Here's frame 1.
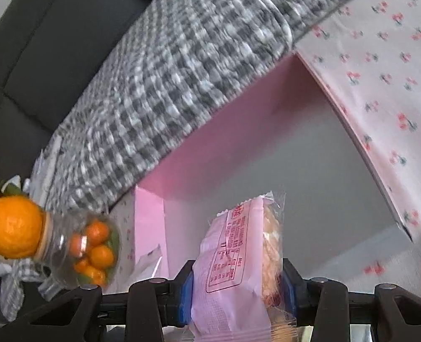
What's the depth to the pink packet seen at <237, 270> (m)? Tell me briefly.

0.110 m from the camera.

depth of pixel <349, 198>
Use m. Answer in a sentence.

I'd estimate 0.223 m.

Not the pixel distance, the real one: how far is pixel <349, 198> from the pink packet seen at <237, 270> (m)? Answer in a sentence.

It's about 0.149 m.

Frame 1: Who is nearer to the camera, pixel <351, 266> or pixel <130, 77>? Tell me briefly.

Going with pixel <351, 266>.

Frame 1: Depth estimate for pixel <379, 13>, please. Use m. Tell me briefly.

Around 0.265 m.

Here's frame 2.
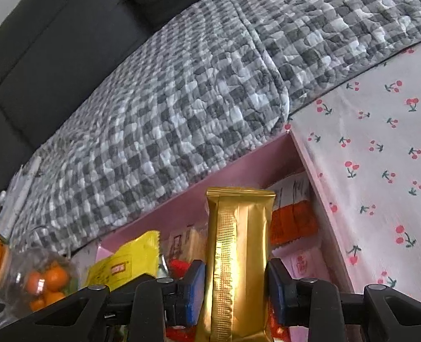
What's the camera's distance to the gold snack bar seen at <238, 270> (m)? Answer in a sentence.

It's roughly 0.129 m from the lens.

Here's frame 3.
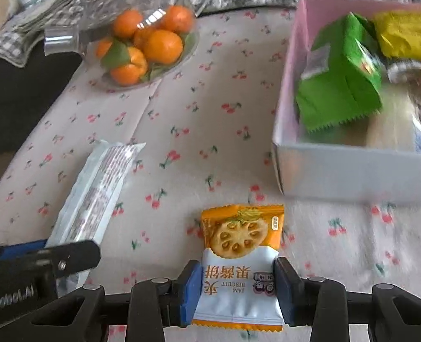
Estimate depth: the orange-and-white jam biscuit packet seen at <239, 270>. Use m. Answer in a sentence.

The depth is 0.136 m.

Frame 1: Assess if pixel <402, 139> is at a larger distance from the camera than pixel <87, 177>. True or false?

false

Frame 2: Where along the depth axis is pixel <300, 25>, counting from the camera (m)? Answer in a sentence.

I'd estimate 0.303 m.

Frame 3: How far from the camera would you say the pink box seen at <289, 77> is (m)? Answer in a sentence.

Its depth is about 0.183 m.

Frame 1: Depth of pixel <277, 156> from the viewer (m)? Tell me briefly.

Approximately 0.296 m.

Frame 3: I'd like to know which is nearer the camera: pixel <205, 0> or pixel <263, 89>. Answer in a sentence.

Pixel <263, 89> is nearer the lens.

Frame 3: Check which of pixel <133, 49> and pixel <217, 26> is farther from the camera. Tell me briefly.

pixel <217, 26>

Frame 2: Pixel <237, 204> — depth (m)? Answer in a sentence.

It's 0.149 m away.

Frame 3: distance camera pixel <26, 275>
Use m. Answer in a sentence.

Its depth is about 0.105 m.

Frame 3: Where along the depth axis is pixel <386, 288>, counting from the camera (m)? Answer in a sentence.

I'd say 0.078 m.

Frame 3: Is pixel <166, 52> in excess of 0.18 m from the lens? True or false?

true

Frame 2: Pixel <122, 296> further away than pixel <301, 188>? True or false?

false

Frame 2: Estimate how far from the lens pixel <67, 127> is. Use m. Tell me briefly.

0.776 m.

